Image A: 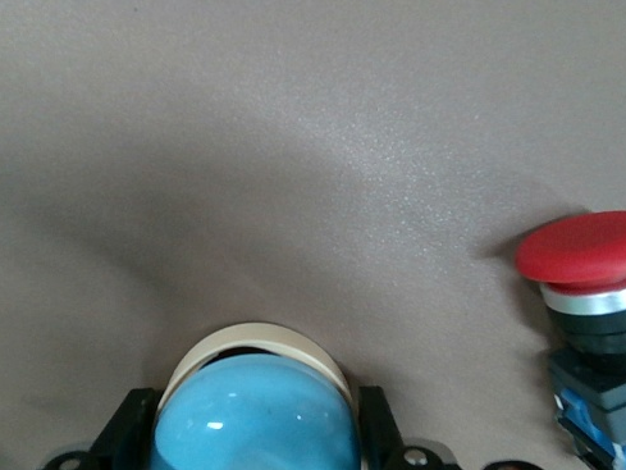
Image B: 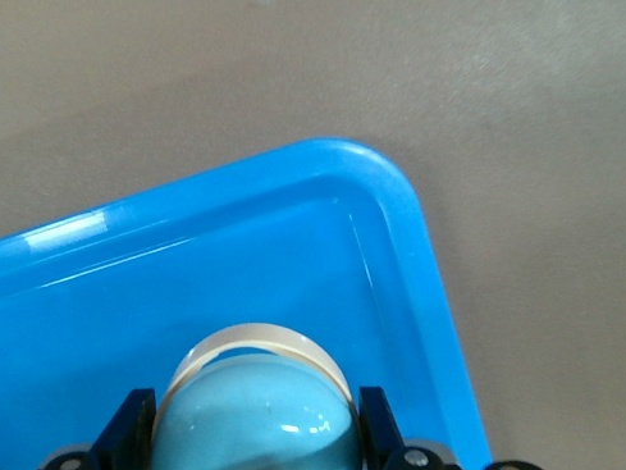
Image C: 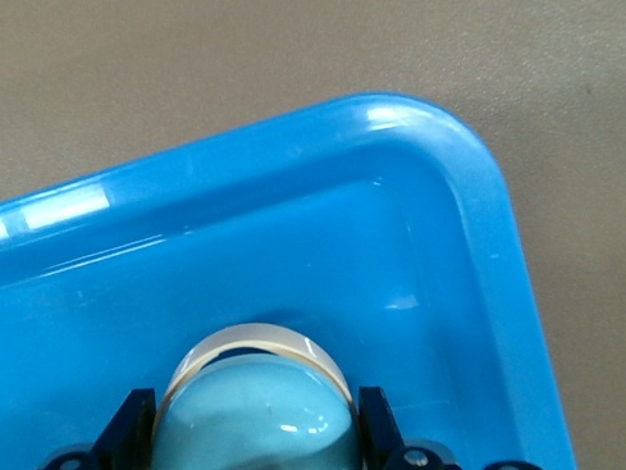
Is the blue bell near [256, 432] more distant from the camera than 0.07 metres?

Yep

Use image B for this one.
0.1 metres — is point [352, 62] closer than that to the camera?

Nope

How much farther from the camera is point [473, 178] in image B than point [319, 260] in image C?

0.051 metres

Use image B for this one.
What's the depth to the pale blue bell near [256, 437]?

0.119 metres

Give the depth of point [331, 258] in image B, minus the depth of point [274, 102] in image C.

0.056 metres

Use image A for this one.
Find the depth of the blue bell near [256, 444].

0.121 metres

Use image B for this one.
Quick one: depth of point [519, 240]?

0.222 metres

